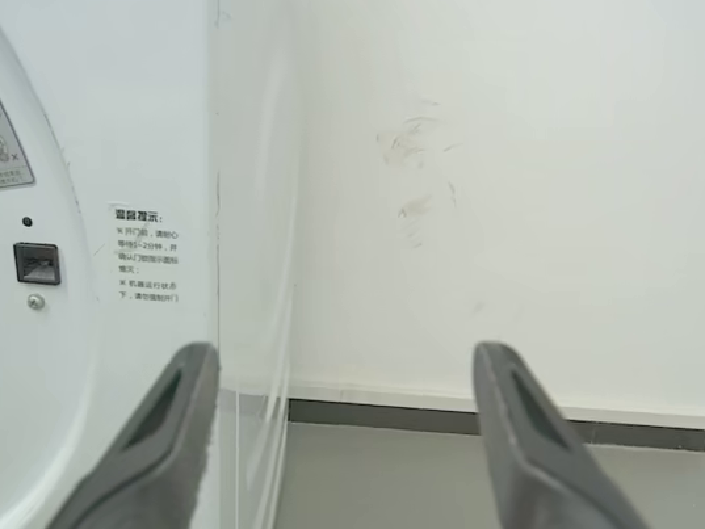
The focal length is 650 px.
**Which is the closer of the two, the spot at pixel (328, 87) or the spot at pixel (122, 239)?
A. the spot at pixel (122, 239)
B. the spot at pixel (328, 87)**
A

**What's the range from the camera to the spot at pixel (88, 257)?
A. 0.172 meters
B. 0.643 meters
C. 1.244 meters
D. 0.332 meters**
D

**Guess how far the spot at pixel (381, 95) is from the lens.
A. 1.897 meters
B. 0.899 meters**
B

**Could you check if the spot at pixel (22, 469) is closer to the camera than 0.9 meters?
A. No
B. Yes**
B

**Distance of the spot at pixel (239, 230) from the lens?
A. 0.380 meters
B. 0.218 meters**
A

**Please tell me the depth of the spot at pixel (364, 83) as seen from the camera.
A. 0.894 meters
B. 1.560 meters**
A

